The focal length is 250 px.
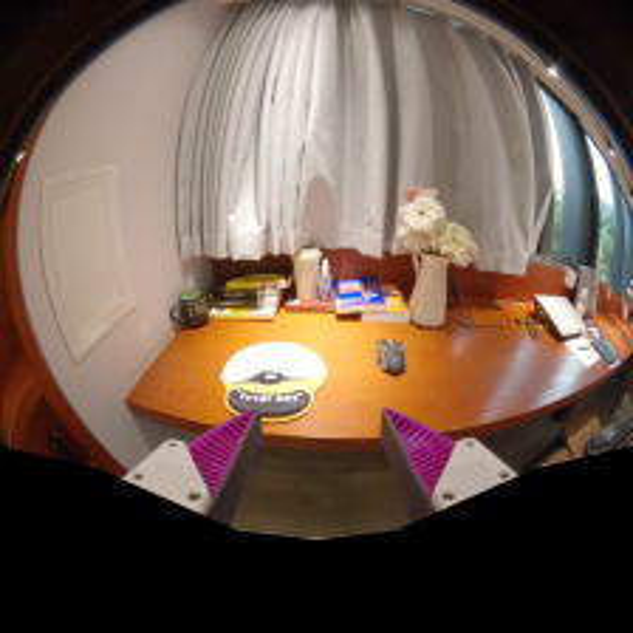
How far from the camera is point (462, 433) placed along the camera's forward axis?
0.38 metres

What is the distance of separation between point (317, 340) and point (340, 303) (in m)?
0.14

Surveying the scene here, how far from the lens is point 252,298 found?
75.4 cm

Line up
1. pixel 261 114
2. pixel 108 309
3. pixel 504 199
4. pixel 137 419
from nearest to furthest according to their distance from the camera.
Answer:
1. pixel 108 309
2. pixel 137 419
3. pixel 261 114
4. pixel 504 199

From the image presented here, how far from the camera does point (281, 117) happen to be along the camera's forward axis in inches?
19.37

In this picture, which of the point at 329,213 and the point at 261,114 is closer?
the point at 261,114

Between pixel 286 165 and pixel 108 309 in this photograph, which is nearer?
pixel 108 309

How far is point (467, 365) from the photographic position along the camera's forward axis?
53.1cm

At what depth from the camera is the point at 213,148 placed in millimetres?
535

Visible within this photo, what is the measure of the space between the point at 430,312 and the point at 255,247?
53.0 centimetres

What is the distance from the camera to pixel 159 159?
461 mm

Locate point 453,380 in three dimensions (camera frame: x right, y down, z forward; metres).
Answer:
(0.314, 0.148, 0.494)

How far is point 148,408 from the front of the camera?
414 millimetres

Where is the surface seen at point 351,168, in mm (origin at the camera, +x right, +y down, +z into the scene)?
(111, -471, 684)

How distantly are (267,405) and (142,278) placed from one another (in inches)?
17.44

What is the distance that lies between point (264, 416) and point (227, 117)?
758 millimetres

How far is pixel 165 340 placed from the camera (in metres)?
0.62

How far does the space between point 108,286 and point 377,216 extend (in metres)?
0.70

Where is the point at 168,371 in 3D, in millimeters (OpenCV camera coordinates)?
(-370, 139, 523)

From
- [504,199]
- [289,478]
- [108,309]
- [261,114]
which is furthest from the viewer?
[289,478]

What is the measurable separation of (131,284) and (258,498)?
1.03 m

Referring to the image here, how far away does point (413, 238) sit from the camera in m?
0.60
